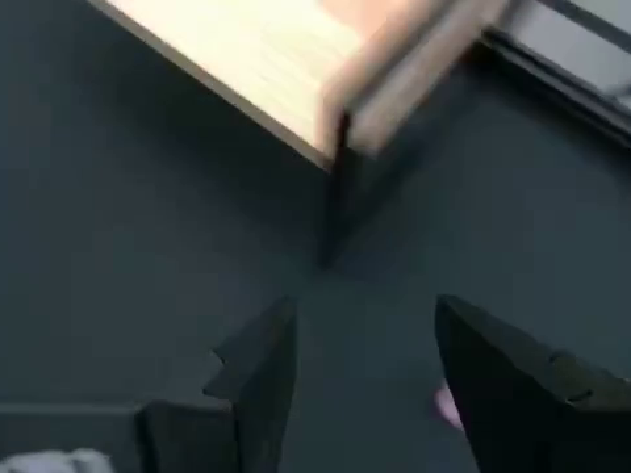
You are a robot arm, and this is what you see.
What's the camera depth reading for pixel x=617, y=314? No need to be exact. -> 26 centimetres
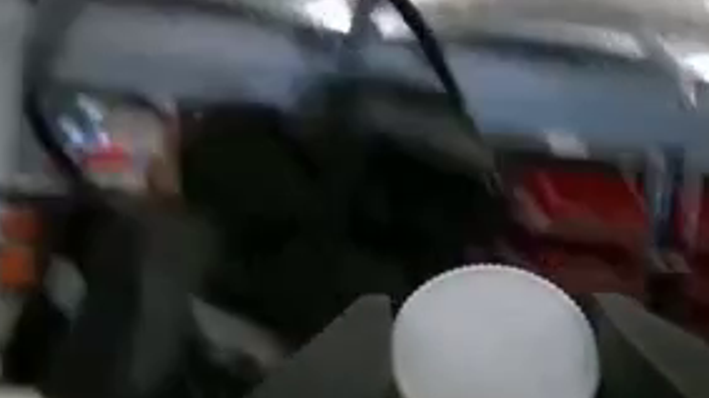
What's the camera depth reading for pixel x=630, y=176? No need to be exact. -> 461 centimetres
